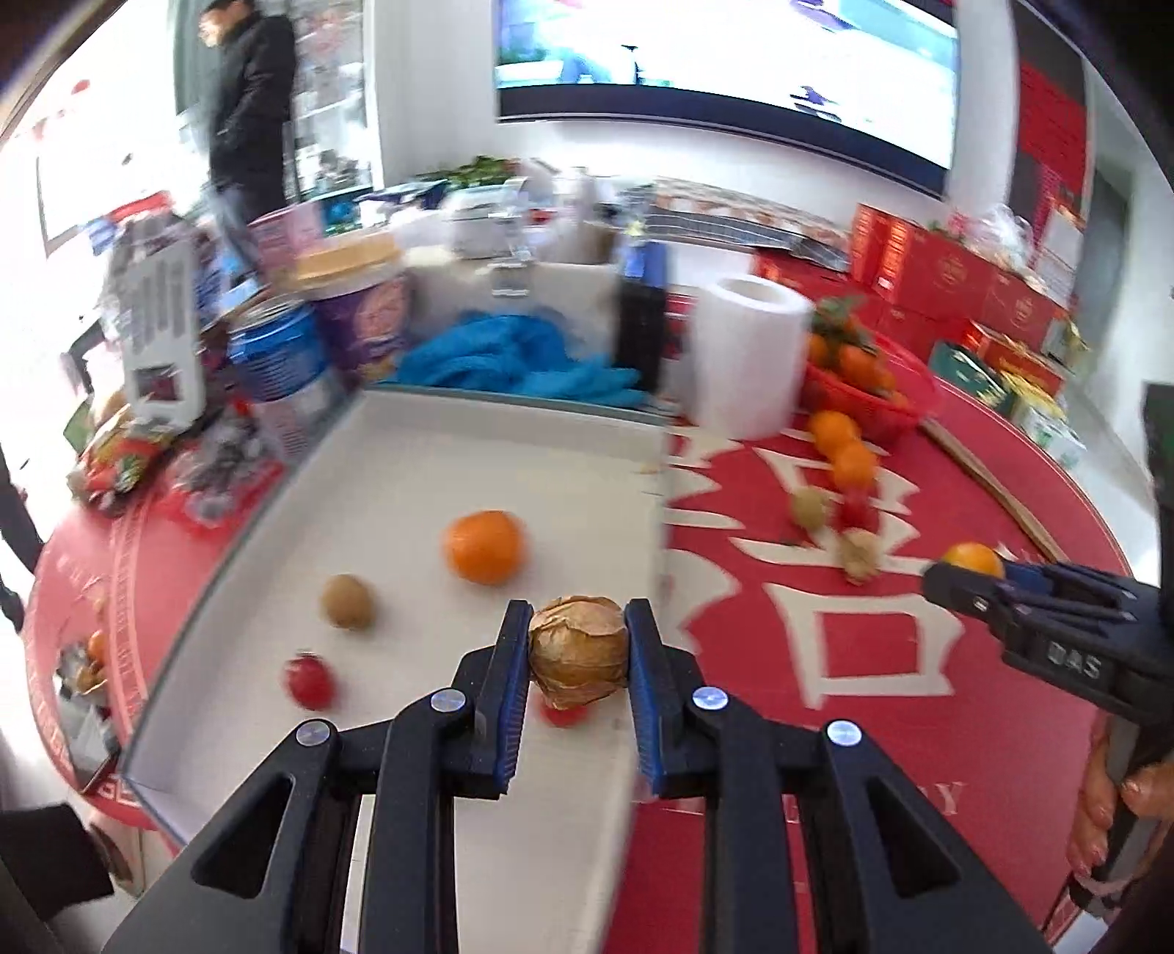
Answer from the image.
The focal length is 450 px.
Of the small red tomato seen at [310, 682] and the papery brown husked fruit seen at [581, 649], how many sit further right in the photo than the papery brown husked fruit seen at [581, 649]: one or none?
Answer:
none
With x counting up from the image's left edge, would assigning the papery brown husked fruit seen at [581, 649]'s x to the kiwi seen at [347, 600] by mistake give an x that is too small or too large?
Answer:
too large
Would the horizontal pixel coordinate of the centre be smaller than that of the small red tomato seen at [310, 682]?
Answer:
no
